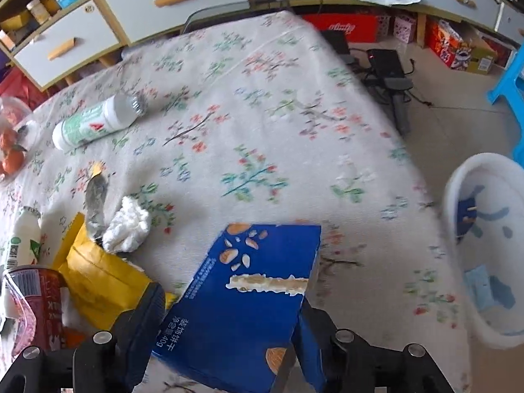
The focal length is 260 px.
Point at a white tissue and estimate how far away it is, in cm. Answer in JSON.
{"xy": [128, 230], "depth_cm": 17.6}
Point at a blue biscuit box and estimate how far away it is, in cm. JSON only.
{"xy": [225, 336], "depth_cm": 9.5}
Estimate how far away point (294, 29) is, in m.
0.249
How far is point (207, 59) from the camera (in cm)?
25.9
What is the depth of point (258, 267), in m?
0.117
